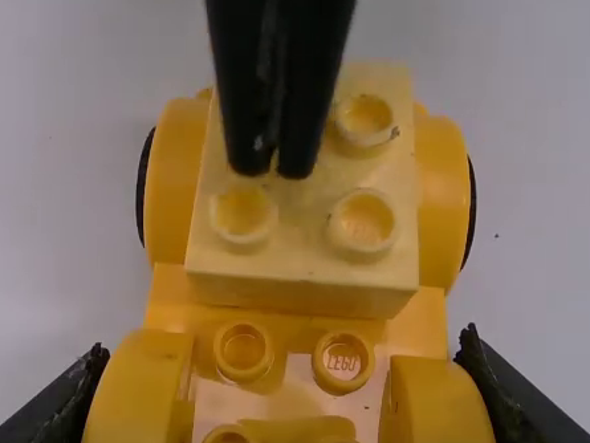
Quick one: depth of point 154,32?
Approx. 142 mm

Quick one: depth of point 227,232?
Approx. 72 mm

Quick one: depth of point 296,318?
Approx. 87 mm

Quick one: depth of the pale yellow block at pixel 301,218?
Approx. 75 mm

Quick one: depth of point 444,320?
Approx. 91 mm

